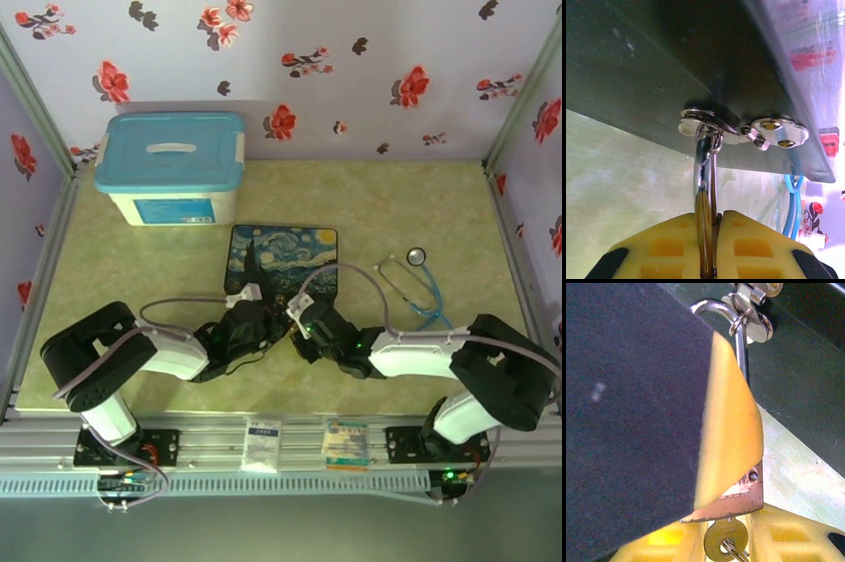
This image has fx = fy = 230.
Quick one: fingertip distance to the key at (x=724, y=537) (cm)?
1.6 cm.

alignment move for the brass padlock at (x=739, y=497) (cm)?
0.4 cm to the right, 2.0 cm up.

